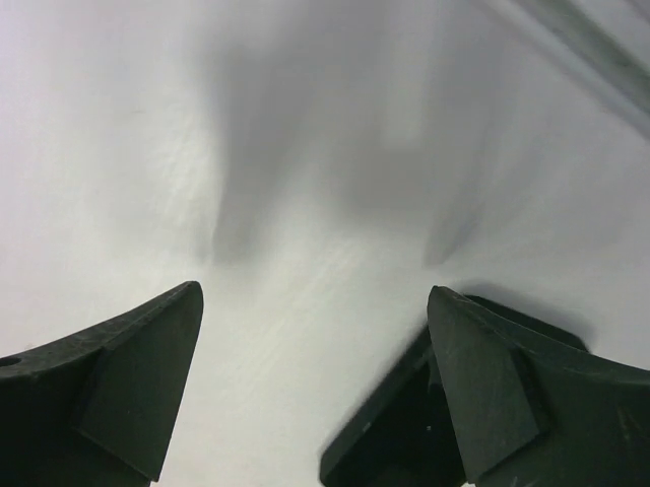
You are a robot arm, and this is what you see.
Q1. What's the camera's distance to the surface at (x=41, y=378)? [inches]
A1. 2.5 inches

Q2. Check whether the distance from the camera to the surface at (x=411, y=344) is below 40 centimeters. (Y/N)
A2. Y

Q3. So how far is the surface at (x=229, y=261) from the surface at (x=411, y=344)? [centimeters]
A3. 8.8 centimeters

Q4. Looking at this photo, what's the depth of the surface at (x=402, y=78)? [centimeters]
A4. 12.4 centimeters

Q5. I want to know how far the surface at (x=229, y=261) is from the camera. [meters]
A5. 0.161 meters

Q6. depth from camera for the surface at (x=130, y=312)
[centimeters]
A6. 10.9 centimeters

